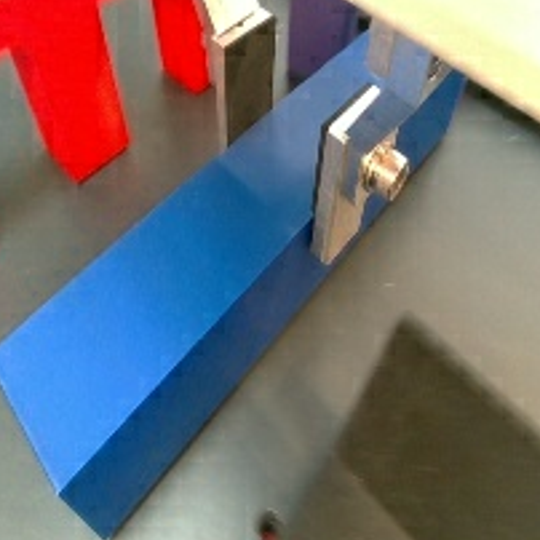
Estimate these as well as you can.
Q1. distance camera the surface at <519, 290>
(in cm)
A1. 17.3 cm

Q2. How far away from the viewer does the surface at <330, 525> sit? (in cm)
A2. 12.1 cm

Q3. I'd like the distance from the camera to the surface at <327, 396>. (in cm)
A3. 14.8 cm

